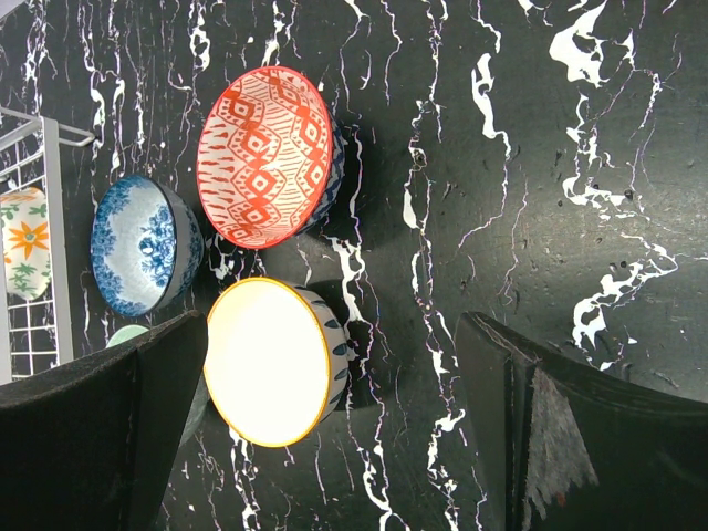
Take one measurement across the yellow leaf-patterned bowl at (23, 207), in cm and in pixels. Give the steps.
Physical size ≈ 11.4 cm
Edge pixels: (22, 190), (31, 300)
Apparent size = √((31 - 22)² + (300 - 190)²) = 110 px
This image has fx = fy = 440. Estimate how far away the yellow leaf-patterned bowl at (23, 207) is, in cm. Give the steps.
Depth = focal length × physical size / apparent size = 440 × 11.4 / 110 = 45.6 cm
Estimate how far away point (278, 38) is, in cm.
34.7
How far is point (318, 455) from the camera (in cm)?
32.9
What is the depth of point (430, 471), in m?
0.283
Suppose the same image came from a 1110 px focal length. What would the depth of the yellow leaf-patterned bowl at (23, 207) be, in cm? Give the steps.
Depth = focal length × physical size / apparent size = 1110 × 11.4 / 110 = 115.0 cm
